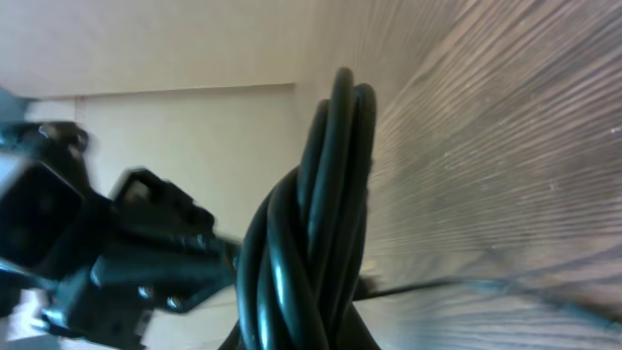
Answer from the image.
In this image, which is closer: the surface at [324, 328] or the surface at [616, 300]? the surface at [324, 328]
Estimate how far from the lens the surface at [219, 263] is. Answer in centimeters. 16 centimetres
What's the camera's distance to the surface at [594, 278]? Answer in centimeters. 16 centimetres
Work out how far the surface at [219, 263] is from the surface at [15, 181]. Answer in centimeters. 9 centimetres
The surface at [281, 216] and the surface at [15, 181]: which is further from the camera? the surface at [15, 181]
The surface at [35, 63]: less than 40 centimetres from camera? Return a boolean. false
